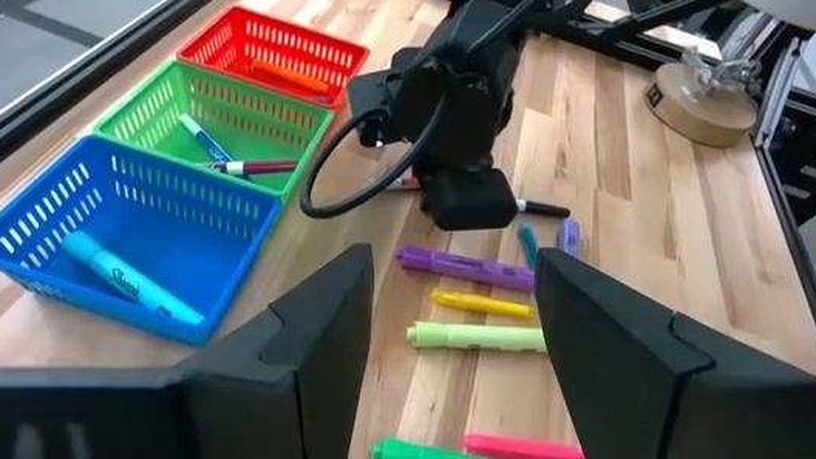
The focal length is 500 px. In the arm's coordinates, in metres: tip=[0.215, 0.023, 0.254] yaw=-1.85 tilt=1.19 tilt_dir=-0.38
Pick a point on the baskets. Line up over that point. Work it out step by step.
Baskets: at (215, 149)
Going straight down, the gripper lands: below the image
Gap right in the image ≈ -0.143 m
Gap up in the image ≈ 0.278 m
Image right, in the arm's axes = (cos(yaw), sin(yaw)) = (cos(-1.85), sin(-1.85)) = (-0.276, -0.961)
Image up, in the arm's axes = (-sin(yaw), cos(yaw)) = (0.961, -0.276)
Move = gap right × image right + gap up × image up = -0.143 × (-0.276, -0.961) + 0.278 × (0.961, -0.276) = (0.307, 0.061) m
Goal = tip + move = (0.215, 0.023) + (0.307, 0.061) = (0.522, 0.084) m
Distance to move = √(0.307² + 0.061²) = 0.313 m
Lined up to begin with (within 0.02 m)? 0.313 ≥ 0.02, so no
